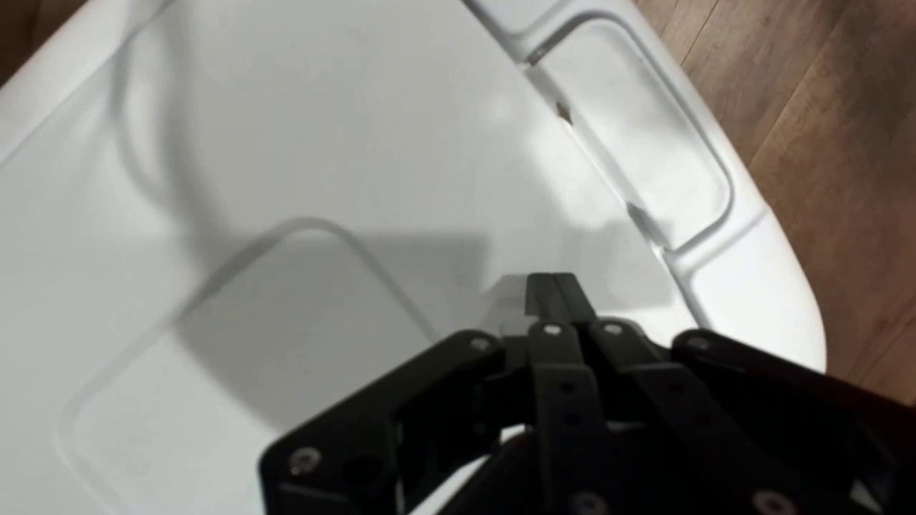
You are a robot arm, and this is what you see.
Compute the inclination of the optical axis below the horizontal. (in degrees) 76 deg
